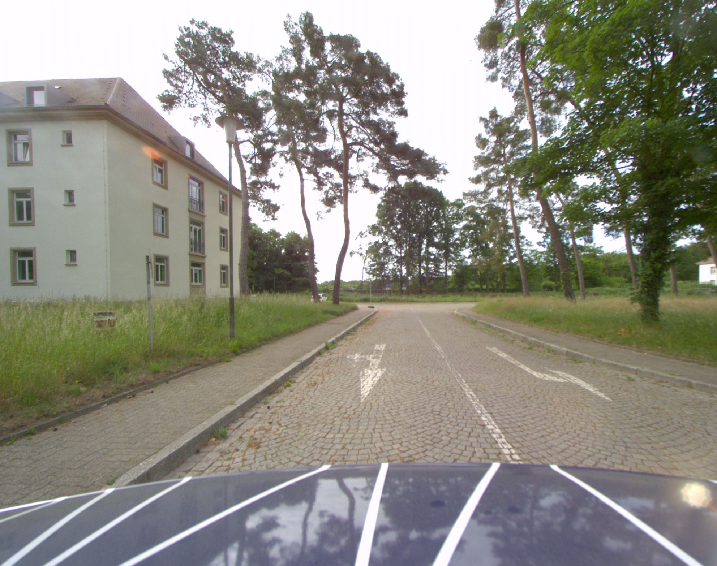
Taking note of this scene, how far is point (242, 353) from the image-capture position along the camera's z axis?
26.2ft

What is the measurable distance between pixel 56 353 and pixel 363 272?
73.6 m

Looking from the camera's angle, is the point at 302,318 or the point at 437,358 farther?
the point at 302,318

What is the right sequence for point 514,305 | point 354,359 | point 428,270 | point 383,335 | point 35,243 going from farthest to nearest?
point 428,270, point 35,243, point 514,305, point 383,335, point 354,359

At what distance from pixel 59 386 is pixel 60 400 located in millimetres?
188

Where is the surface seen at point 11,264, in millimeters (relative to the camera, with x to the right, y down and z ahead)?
(-20391, -990, 21423)

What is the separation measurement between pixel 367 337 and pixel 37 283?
21.3 m

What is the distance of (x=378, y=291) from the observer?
260 feet

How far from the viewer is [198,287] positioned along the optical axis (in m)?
28.7

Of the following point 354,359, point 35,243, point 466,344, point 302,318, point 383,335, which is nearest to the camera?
point 354,359

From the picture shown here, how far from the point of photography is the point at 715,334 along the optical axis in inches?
253

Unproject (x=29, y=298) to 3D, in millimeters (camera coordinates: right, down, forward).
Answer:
(-19274, 989, 21226)

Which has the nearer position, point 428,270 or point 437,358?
point 437,358

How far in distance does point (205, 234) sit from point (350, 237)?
13.4 m

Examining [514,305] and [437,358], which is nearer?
[437,358]

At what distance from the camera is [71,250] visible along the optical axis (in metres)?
20.9

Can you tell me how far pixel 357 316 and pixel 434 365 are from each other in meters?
14.1

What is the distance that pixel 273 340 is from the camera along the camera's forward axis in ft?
32.4

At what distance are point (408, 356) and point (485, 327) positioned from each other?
8.30m

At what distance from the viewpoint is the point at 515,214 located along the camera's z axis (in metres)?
38.2

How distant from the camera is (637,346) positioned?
24.6ft

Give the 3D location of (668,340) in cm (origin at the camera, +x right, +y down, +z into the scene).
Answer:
(729, 134, 706)

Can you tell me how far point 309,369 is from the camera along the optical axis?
7.25m
